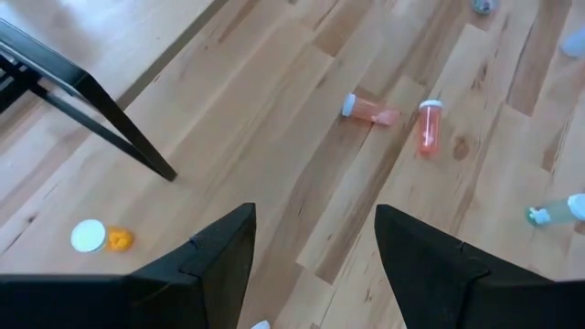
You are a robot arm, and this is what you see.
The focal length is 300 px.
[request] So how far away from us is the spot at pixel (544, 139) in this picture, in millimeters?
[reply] Looks like 384mm.
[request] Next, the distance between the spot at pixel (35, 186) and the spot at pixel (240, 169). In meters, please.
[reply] About 0.212m apart.
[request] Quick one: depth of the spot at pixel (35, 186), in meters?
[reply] Roughly 0.305m from the viewpoint.
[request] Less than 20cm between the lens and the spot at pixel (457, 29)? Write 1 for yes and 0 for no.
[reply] 0
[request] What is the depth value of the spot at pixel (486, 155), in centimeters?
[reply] It's 36.7cm away.
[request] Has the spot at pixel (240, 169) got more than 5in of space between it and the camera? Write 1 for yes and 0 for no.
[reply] 1
